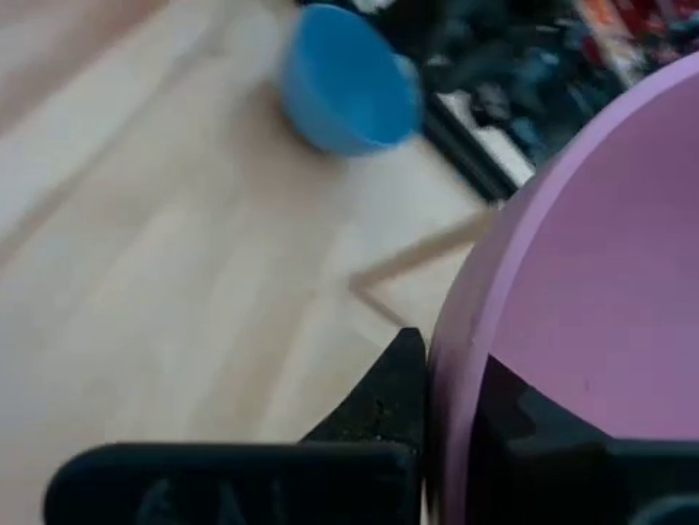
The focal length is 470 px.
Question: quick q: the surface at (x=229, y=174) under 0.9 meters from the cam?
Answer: yes

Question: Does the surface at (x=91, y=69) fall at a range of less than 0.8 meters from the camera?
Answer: yes

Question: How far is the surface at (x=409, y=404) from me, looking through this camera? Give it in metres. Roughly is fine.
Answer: ~0.07 meters

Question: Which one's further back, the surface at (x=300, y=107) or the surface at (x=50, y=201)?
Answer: the surface at (x=300, y=107)

